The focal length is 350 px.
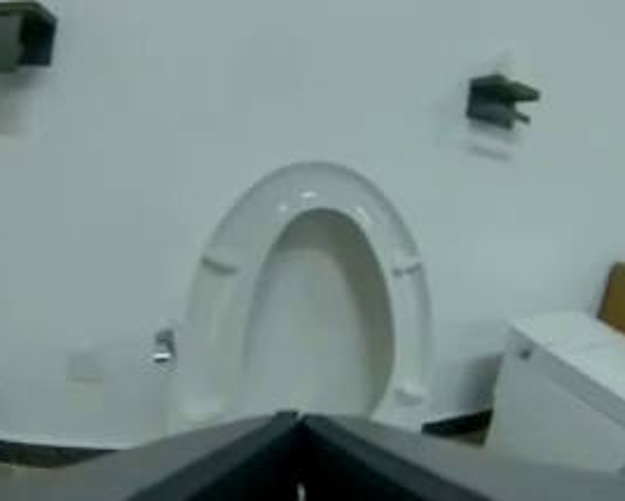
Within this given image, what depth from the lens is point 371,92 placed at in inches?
29.53

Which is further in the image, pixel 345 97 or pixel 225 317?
pixel 345 97

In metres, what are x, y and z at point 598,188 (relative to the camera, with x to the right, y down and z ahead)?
(0.980, -0.213, 1.029)

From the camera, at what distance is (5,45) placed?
0.45 m

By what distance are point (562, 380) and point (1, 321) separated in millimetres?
1289

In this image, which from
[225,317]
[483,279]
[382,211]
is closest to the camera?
[225,317]

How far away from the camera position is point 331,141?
75.1cm

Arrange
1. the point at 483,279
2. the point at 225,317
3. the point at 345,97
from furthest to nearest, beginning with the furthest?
1. the point at 483,279
2. the point at 345,97
3. the point at 225,317

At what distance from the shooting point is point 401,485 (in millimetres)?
66

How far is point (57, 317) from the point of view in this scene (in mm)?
668

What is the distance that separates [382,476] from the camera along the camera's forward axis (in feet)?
0.23

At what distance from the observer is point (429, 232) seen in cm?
86.8

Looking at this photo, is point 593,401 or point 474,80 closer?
point 593,401

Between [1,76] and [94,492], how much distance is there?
0.86 metres

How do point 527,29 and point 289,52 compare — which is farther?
point 527,29

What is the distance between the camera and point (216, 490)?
0.221 ft

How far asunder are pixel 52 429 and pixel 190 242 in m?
0.63

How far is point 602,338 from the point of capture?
2.679 ft

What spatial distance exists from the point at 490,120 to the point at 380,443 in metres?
0.95

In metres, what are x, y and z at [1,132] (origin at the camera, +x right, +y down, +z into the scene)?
(-0.634, -0.247, 0.554)

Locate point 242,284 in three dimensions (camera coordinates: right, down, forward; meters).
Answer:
(-0.083, 0.040, 0.409)

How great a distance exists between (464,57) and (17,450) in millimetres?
1547

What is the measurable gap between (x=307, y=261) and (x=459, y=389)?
0.82m
